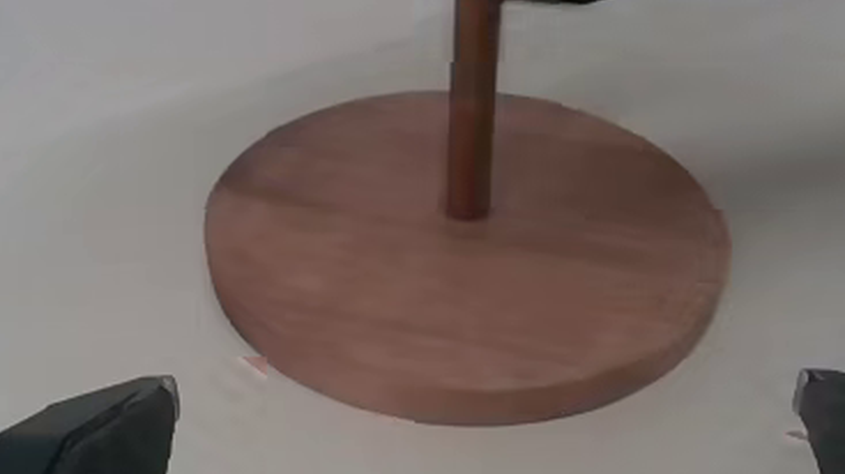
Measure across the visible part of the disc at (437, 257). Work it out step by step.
Physical span ≈ 12.7 cm
Opposite edges: (209, 244), (726, 275)
Span in the image = √((726 - 209)² + (275 - 244)²) = 518 px
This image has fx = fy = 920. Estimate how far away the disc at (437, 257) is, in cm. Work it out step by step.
Distance = focal length × physical span / span in the image = 920 × 12.7 / 518 = 22.6 cm
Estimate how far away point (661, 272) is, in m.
0.22
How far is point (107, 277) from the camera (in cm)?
22.9
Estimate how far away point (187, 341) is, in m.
0.21
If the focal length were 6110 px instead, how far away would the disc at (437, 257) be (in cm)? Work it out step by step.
Distance = focal length × physical span / span in the image = 6110 × 12.7 / 518 = 149.8 cm
